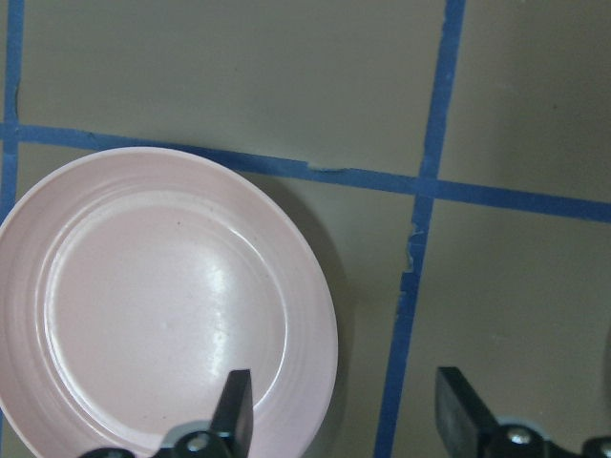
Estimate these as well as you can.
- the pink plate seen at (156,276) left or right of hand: left
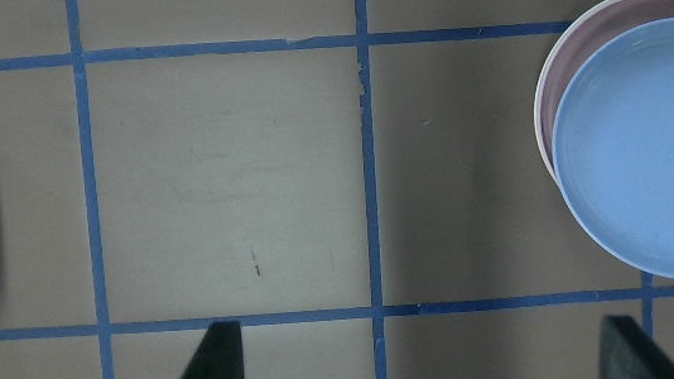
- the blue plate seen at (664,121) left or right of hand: right
